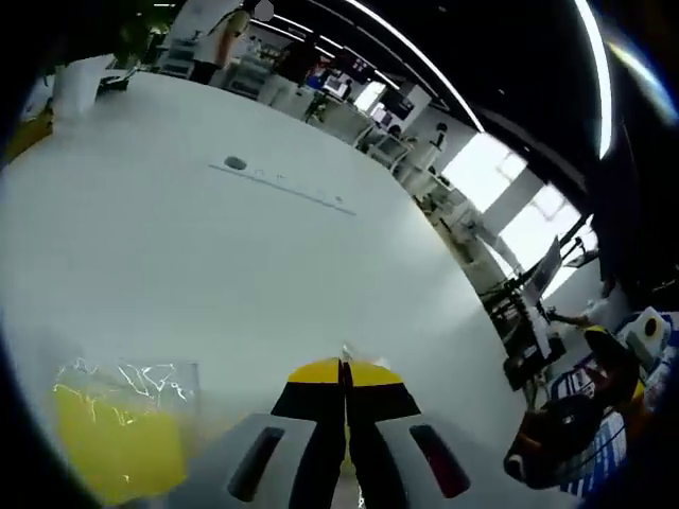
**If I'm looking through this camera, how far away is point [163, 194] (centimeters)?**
19.3 cm

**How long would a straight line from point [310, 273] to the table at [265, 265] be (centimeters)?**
5.6 cm

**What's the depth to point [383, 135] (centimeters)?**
275.3 cm

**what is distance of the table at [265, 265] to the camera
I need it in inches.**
9.0 in

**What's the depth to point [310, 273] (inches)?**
10.3 in

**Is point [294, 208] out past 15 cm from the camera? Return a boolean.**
true

